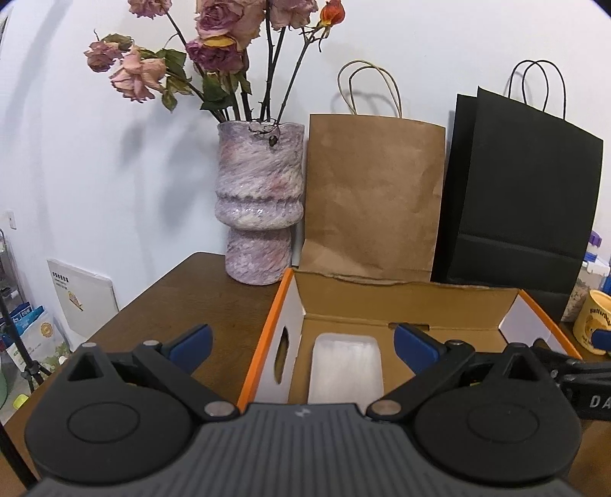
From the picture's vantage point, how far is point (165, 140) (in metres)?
0.49

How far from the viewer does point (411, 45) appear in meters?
0.34

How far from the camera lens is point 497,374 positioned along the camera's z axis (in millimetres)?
66

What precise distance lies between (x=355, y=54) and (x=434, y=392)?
466 millimetres

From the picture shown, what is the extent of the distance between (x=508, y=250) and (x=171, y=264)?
0.64m

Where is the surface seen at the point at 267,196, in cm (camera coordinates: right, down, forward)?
(-4.8, -7.6, 36.1)

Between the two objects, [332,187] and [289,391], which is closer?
[289,391]

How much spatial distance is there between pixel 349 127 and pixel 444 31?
25.0cm

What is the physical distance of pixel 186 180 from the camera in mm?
510

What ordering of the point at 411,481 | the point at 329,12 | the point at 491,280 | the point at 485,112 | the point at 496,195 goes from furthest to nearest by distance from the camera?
1. the point at 491,280
2. the point at 496,195
3. the point at 485,112
4. the point at 329,12
5. the point at 411,481

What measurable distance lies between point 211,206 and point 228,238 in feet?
0.43

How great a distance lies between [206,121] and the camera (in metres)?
0.46

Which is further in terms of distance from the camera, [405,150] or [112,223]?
[112,223]

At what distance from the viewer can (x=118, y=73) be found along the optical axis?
226 millimetres

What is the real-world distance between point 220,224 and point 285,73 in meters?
0.30

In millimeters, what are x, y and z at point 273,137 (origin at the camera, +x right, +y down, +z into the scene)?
(-38, -143, 325)

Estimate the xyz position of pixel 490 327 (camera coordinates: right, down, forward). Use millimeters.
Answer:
(269, 104, 338)

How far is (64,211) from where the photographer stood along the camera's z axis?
628 mm

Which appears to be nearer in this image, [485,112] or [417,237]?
[485,112]

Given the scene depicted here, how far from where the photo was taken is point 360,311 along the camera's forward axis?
1.146 feet

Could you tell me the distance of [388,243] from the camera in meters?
0.40

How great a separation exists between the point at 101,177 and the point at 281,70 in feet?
1.64

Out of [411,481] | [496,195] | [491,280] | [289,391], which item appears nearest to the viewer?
[411,481]
